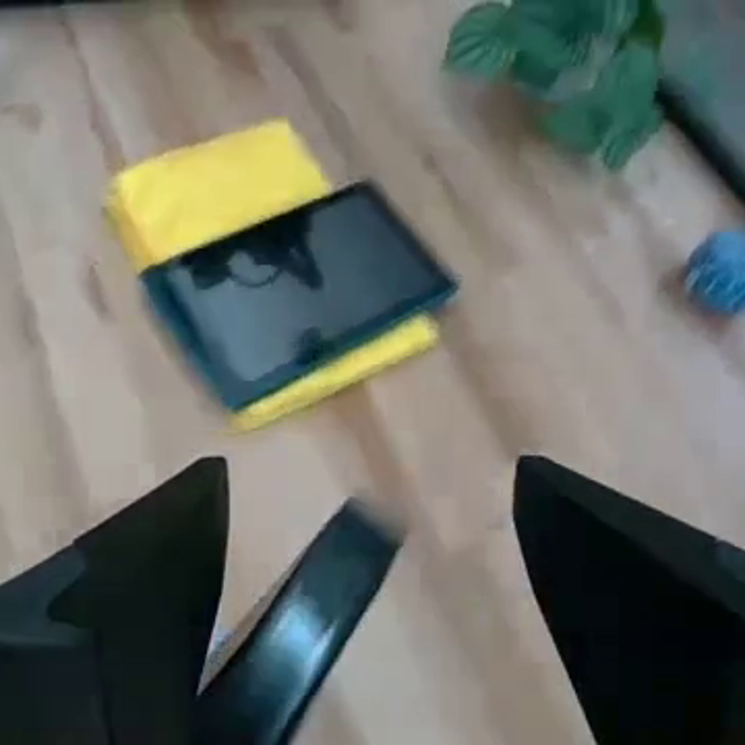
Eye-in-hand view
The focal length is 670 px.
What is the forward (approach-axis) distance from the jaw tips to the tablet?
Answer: 13.0 in.
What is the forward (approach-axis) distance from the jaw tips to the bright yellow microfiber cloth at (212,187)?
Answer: 15.2 in.
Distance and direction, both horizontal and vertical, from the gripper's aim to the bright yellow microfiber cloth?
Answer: Left by 3.4 in, up by 0.6 in.
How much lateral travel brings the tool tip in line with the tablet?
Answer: Left by 1.4 in.
